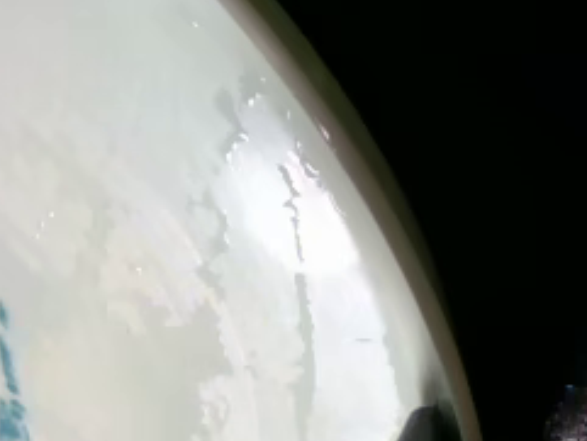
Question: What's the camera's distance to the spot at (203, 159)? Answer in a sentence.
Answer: The camera sees the spot at (203, 159) at a depth of 9.5cm.

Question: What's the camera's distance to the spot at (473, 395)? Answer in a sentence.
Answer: The camera sees the spot at (473, 395) at a depth of 9.7cm.

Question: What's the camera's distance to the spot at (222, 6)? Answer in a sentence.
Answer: The camera sees the spot at (222, 6) at a depth of 8.5cm.

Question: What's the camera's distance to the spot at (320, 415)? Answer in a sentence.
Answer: The camera sees the spot at (320, 415) at a depth of 10.6cm.

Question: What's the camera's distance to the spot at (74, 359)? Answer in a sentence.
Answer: The camera sees the spot at (74, 359) at a depth of 12.0cm.

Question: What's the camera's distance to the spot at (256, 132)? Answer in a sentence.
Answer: The camera sees the spot at (256, 132) at a depth of 9.0cm.

